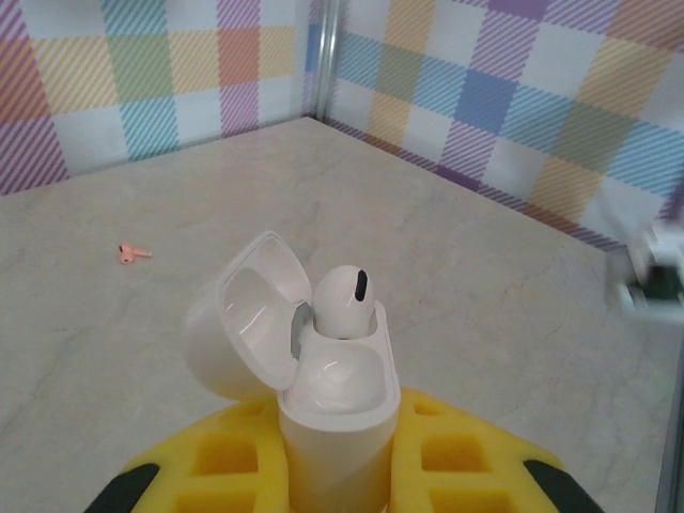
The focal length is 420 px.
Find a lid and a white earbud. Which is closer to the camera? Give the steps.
Lid: at (224, 358), depth: about 6.4 cm
White earbud: at (343, 301), depth: about 9.6 cm
Depths: 6.4 < 9.6
Closer to the camera: lid
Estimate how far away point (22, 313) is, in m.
0.373
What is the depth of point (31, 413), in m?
0.303
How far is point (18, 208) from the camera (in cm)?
49.0
